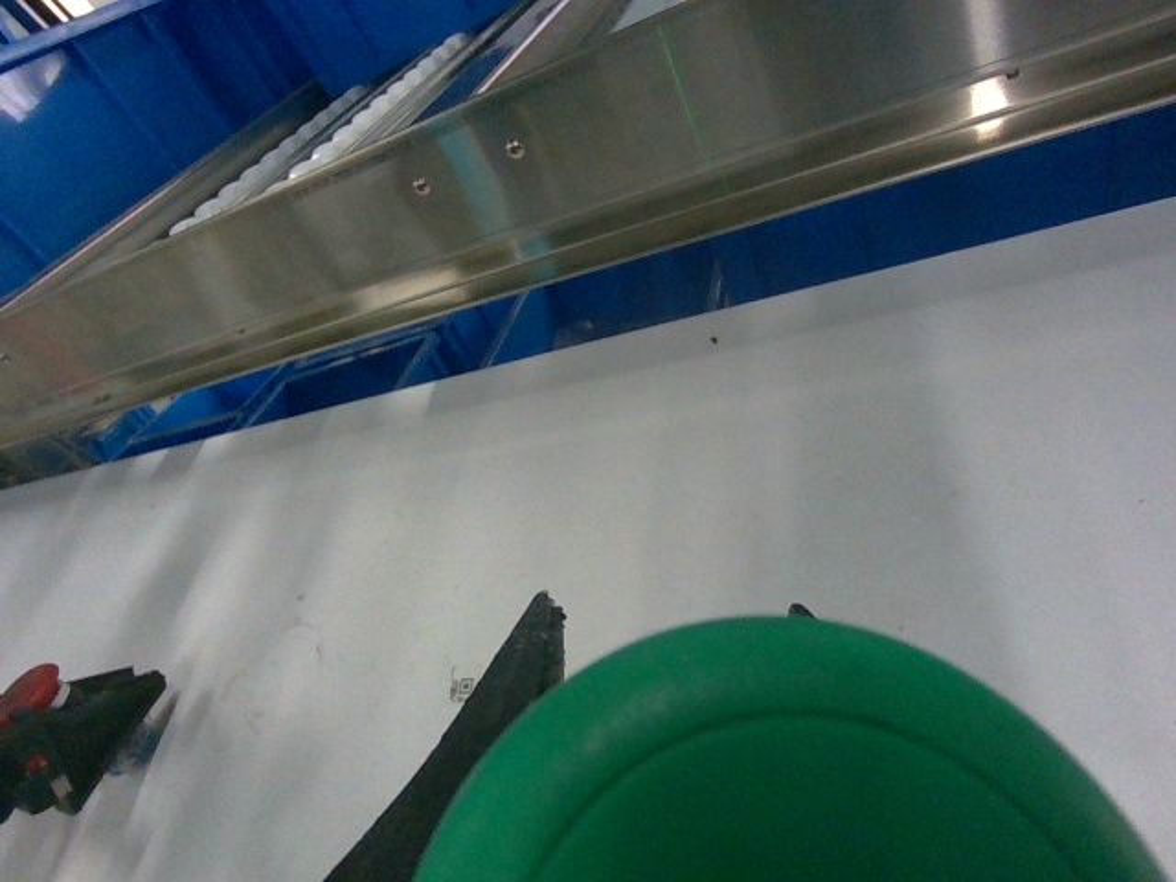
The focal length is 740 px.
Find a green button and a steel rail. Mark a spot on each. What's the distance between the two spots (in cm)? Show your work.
Green button: pixel (774, 763), depth ≈ 6.3 cm
Steel rail: pixel (607, 157), depth ≈ 33.9 cm
Gap in the image plane ≈ 16.5 cm
Depth gap = 33.9 - 6.3 = 27.6 cm
Straight-line distance = √(gap in the image plane² + depth gap²) = √(16.5² + 27.6²) = 32.2 cm
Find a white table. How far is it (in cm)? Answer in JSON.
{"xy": [827, 460], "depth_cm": 34.7}
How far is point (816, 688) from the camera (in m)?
0.066
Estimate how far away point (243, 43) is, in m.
0.855
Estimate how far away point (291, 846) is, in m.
0.358
